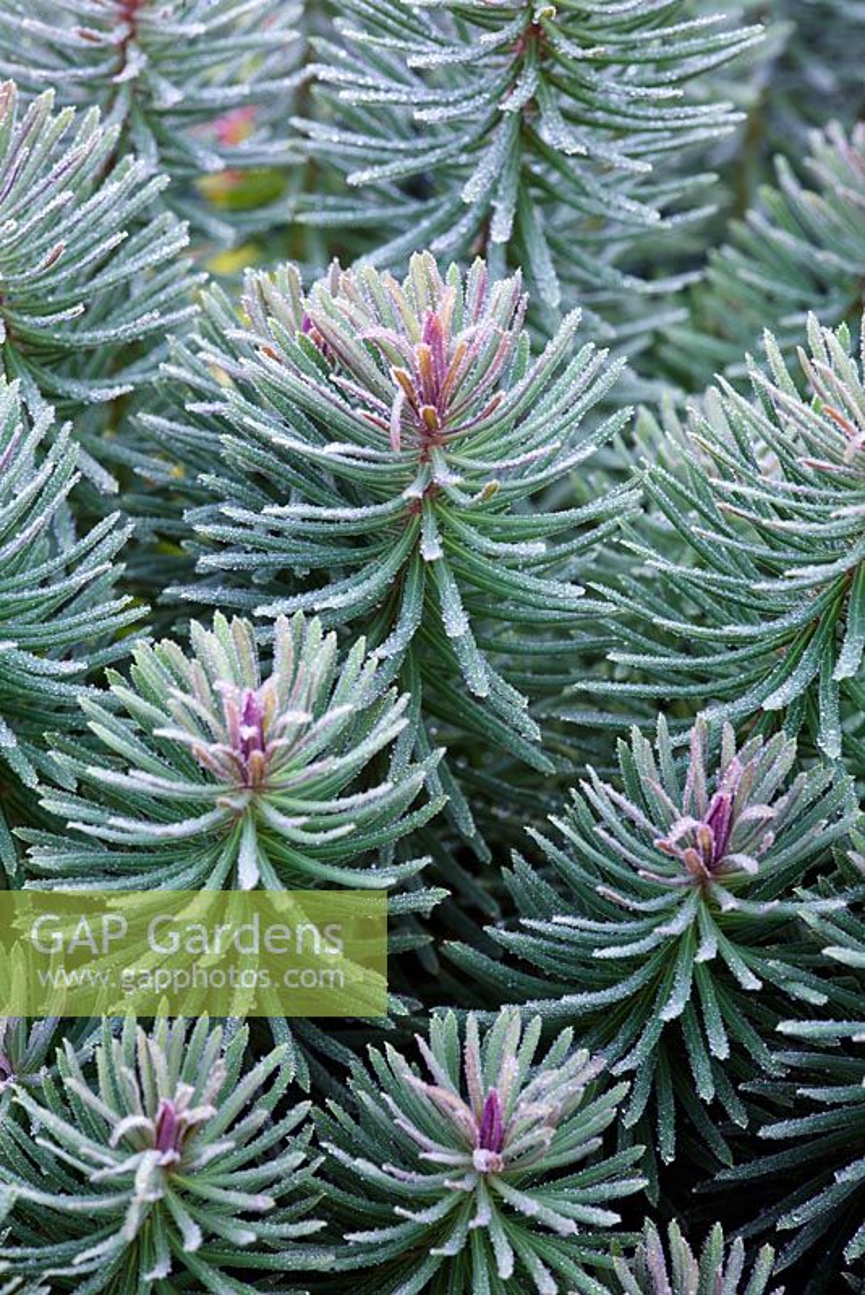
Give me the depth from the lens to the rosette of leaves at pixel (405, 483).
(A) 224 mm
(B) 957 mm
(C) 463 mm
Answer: (C)
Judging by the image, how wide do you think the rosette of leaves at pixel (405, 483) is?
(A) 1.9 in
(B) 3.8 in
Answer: (B)
